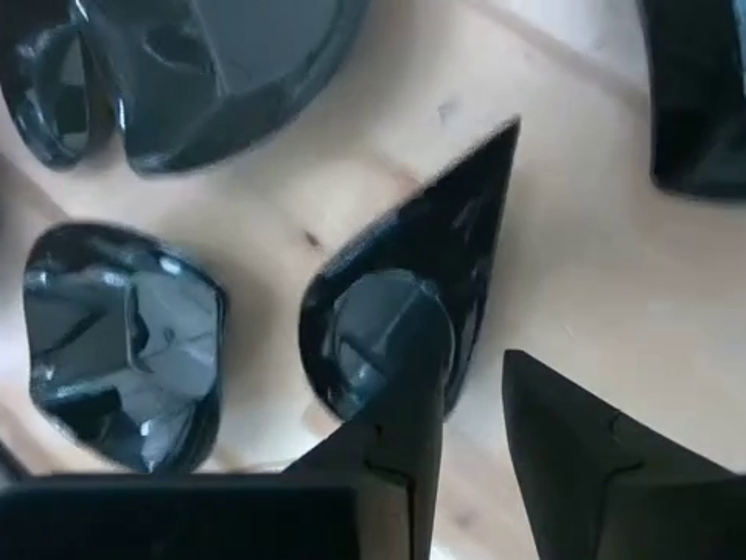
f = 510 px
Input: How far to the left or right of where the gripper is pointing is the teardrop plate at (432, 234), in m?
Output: left by 0.009
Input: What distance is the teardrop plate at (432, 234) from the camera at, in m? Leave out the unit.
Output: 0.119
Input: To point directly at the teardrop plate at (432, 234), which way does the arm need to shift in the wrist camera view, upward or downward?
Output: up
